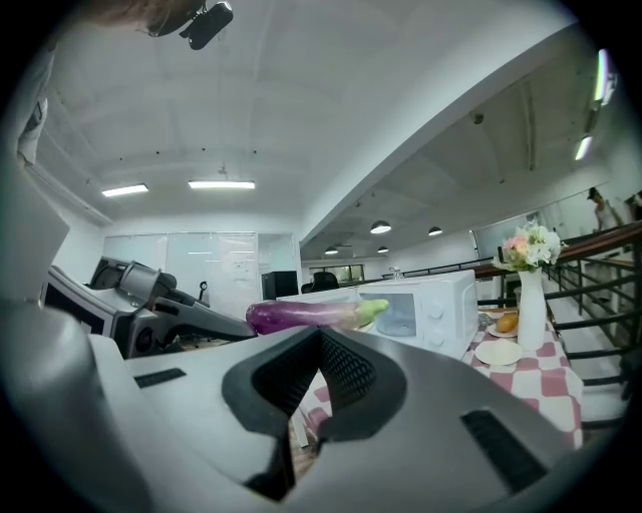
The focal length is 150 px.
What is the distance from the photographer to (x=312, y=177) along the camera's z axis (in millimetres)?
3022

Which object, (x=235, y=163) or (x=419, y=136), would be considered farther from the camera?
(x=235, y=163)

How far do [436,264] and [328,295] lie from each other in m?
5.612

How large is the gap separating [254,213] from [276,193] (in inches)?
29.99

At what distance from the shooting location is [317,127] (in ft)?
7.261

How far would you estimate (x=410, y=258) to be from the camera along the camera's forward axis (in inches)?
207.66

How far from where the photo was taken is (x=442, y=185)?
3022 millimetres

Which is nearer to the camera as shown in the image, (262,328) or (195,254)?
(262,328)

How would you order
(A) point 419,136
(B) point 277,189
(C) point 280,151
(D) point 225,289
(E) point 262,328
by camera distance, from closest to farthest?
(E) point 262,328 → (A) point 419,136 → (C) point 280,151 → (D) point 225,289 → (B) point 277,189

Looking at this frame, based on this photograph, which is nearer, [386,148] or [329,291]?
[329,291]

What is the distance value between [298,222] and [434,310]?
385.6 cm

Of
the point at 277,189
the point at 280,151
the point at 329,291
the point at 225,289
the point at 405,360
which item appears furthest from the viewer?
the point at 277,189

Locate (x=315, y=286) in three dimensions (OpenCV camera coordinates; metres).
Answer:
(-0.072, 0.294, 1.408)

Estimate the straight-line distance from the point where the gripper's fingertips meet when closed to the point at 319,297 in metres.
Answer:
0.500

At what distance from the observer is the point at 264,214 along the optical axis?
3669mm

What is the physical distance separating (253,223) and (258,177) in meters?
1.111

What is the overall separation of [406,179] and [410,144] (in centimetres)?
231.8

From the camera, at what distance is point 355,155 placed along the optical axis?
5.721 ft

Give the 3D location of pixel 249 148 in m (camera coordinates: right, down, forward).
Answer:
(-1.433, -2.066, 2.424)

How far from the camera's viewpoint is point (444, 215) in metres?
4.091

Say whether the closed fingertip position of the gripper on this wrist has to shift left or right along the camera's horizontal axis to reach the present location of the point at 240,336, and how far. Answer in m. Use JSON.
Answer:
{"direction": "left", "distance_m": 0.072}

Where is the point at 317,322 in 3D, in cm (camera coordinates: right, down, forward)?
(-0.6, 6.7, 14.5)

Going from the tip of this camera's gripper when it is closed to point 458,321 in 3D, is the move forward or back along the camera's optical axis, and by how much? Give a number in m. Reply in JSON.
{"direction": "forward", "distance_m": 0.180}

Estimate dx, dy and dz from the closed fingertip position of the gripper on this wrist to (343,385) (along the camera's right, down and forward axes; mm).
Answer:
(19, 24, -33)

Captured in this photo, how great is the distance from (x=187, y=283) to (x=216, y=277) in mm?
680

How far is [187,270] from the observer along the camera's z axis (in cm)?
268.0

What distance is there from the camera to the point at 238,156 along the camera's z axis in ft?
8.310
